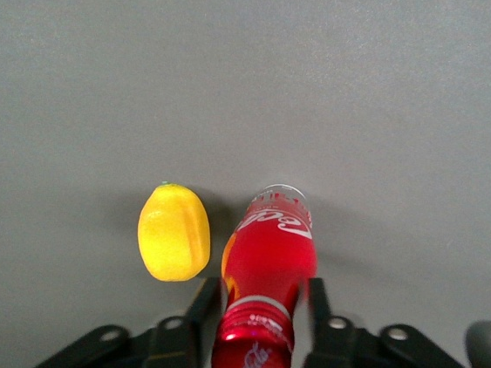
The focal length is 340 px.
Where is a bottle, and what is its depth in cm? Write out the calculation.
Position in the image: (269, 258)
Opposite edges: (225, 283), (301, 291)
Size in the image = sqrt((301 - 225)^2 + (291 - 283)^2) = 76 px
True size ≈ 3.2 cm
Depth = focal length * true size / size in the image = 340 * 3.2 / 76 = 14.3 cm
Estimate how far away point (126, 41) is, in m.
0.260
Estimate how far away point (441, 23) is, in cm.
25.2
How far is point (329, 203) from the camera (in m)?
0.278
